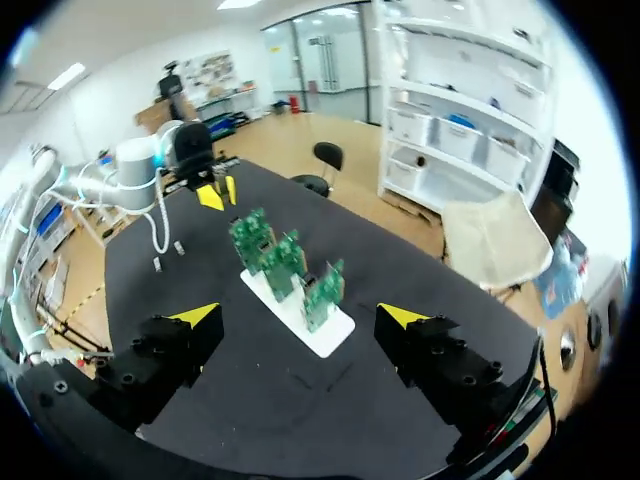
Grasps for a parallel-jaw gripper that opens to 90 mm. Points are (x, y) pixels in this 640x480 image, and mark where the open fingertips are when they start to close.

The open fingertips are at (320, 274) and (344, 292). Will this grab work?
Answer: Yes

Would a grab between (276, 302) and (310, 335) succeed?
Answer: No

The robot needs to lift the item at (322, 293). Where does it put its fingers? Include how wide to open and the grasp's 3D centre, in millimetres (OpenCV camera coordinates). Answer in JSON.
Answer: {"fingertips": [[299, 316], [346, 265]], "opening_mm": 87, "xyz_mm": [20, 65, 237]}

